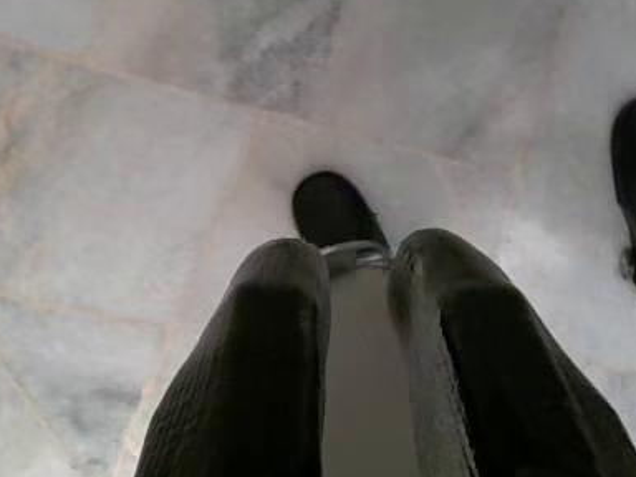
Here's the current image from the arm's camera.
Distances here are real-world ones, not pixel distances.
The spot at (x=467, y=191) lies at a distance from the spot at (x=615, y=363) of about 23 centimetres.
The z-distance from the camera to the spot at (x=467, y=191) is 65 centimetres.
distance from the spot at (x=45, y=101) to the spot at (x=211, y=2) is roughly 19 centimetres
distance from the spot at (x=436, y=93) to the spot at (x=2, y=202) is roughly 44 centimetres
